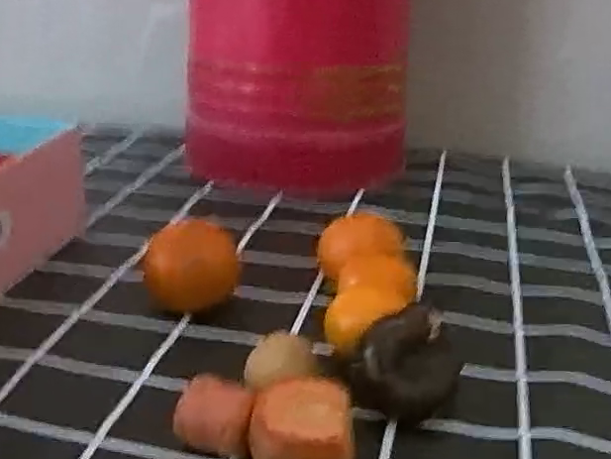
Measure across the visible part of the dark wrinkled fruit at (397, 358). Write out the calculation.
Actual span: about 3.6 cm
Edge pixels: (380, 319), (425, 418)
Span in pixels = sqrt((425 - 380)^2 + (418 - 319)^2) = 109 px
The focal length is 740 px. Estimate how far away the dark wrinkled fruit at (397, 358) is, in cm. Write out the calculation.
Distance = focal length * actual span / span in pixels = 740 * 3.6 / 109 = 24.4 cm
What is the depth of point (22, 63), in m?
0.587
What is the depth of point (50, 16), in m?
0.563
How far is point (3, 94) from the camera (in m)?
0.602
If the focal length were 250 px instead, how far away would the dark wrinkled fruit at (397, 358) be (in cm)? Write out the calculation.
Distance = focal length * actual span / span in pixels = 250 * 3.6 / 109 = 8.3 cm
